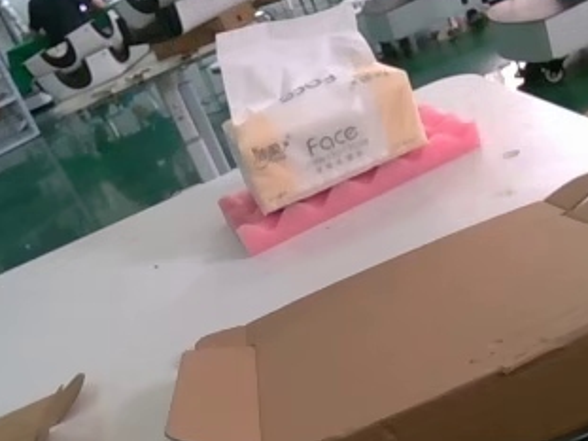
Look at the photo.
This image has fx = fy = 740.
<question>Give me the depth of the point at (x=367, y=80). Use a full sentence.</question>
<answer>From the viewpoint of this photo, the point at (x=367, y=80) is 0.621 meters away.</answer>
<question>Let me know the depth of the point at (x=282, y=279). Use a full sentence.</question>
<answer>From where the picture was taken, the point at (x=282, y=279) is about 0.591 meters away.</answer>
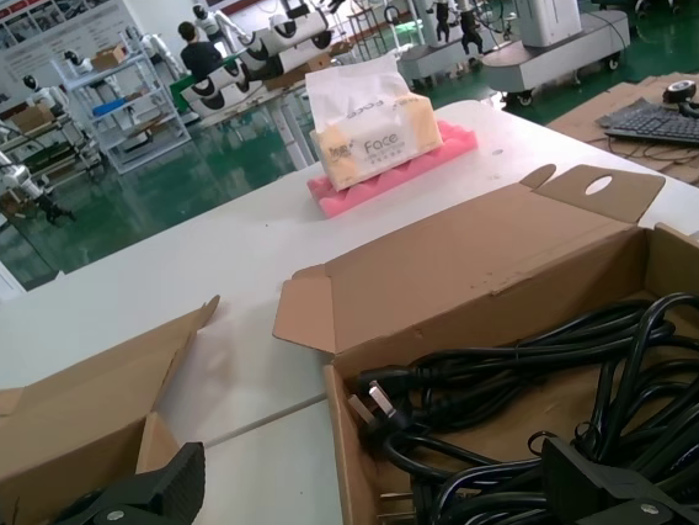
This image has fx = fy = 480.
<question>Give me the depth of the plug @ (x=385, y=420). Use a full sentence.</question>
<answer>From the viewpoint of this photo, the plug @ (x=385, y=420) is 0.297 meters away.</answer>
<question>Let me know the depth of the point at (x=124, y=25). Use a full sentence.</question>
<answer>From where the picture was taken, the point at (x=124, y=25) is about 5.569 meters away.</answer>
